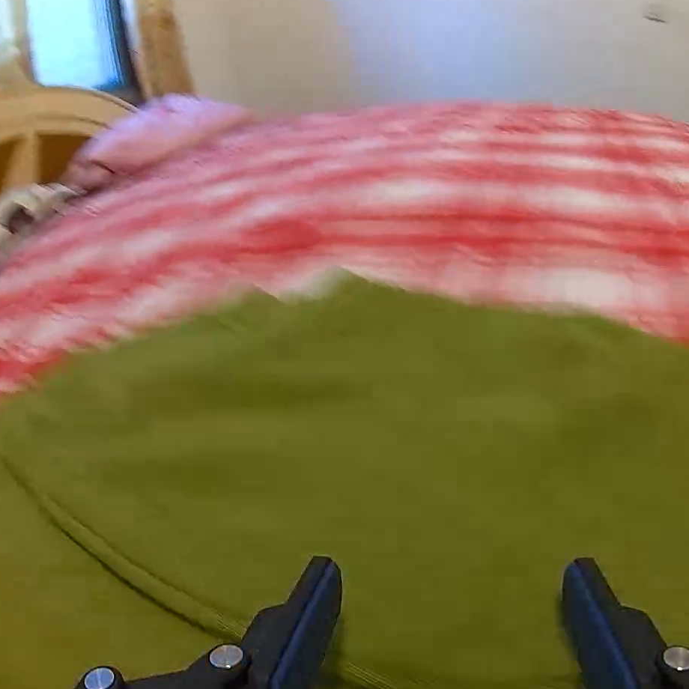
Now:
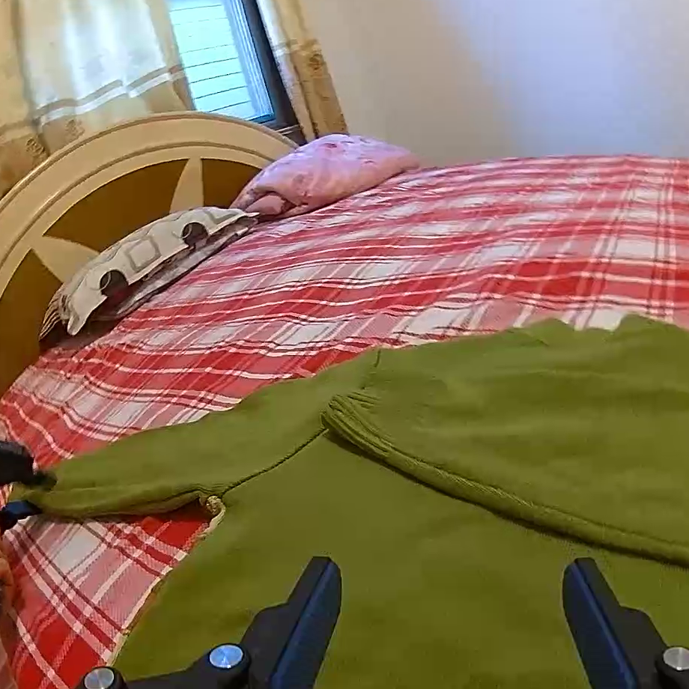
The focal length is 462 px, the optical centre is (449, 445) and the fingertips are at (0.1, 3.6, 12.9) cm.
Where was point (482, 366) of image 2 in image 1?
[145, 366]
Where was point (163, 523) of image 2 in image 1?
out of view
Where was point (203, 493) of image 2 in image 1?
out of view
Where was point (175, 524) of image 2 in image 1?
out of view
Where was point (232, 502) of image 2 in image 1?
out of view
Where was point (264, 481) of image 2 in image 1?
out of view
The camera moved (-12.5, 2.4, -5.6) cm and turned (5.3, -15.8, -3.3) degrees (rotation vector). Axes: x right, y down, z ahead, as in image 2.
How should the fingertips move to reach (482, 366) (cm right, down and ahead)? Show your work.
In image 1: (145, 366)
Lens distortion: too large to triangulate
Depth ≈ 32.6 cm
Right of the camera = (x − centre x) × depth / focal length = (482 − 449) × 32.6 / 462 = 2.3 cm
Down from the camera = (y − centre y) × depth / focal length = (366 − 445) × 32.6 / 462 = -5.6 cm
Offset = (right, down, depth) − fingertips = (2.3, -5.6, 32.6) − (0.1, 3.6, 12.9) = (2.2, -9.2, 19.7) cm
Between the fingers? no
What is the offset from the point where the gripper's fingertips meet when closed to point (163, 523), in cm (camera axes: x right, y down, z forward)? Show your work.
In image 1: out of view, so can't triangulate
Depth ≈ 27.2 cm
Right of the camera ≈ -19.8 cm
Down from the camera ≈ 5.4 cm
Offset = (right, down, depth) − fingertips = (-19.8, 5.4, 27.2) − (0.1, 3.6, 12.9) = (-19.9, 1.8, 14.3) cm
Between the fingers? no
